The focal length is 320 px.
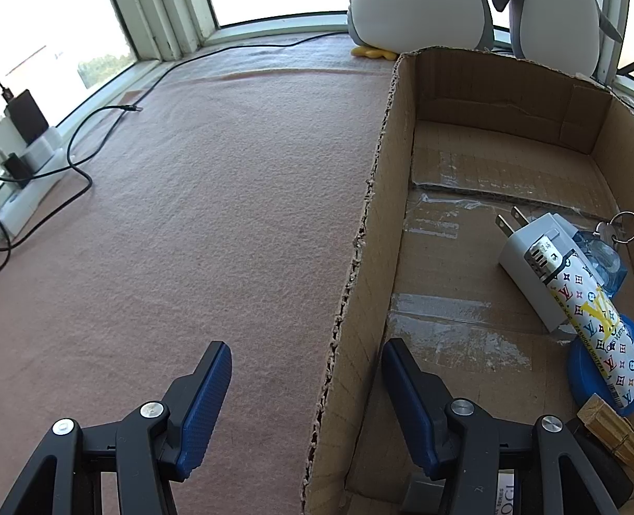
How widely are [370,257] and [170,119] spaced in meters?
0.304

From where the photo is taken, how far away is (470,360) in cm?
11.7

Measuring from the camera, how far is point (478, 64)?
171 mm

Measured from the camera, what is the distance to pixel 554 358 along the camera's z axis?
107mm

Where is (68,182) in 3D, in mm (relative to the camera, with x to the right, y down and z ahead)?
(-273, -85, 268)

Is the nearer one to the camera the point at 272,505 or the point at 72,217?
the point at 272,505

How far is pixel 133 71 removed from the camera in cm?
42.1

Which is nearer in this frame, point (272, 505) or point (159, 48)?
point (272, 505)

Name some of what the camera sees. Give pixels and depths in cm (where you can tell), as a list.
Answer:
- patterned tube (594, 324)
- white charger (527, 283): 12.1 cm
- blue lid (579, 371)

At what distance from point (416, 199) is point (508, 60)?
128 mm

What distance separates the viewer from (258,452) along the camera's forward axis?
0.364 ft

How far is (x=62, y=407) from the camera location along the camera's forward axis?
0.126 metres

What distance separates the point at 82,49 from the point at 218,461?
22.76 inches

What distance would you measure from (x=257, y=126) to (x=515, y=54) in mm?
343

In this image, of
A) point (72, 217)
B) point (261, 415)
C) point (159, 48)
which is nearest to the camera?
point (261, 415)

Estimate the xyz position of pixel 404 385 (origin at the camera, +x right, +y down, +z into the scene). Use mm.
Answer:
(27, 39, 90)

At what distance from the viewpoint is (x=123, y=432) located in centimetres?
6.1

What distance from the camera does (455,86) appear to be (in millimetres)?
191
